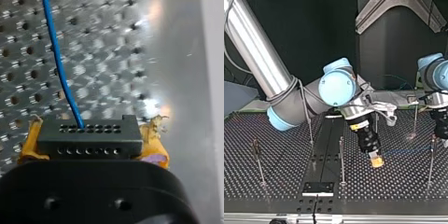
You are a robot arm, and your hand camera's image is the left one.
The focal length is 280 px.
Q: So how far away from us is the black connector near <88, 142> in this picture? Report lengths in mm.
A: 110 mm
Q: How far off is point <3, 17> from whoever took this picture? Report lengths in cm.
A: 22 cm
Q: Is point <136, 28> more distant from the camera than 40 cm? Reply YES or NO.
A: NO
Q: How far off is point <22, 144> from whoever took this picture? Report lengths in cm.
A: 23 cm
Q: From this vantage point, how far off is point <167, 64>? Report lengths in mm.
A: 250 mm
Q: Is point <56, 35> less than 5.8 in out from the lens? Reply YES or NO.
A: NO
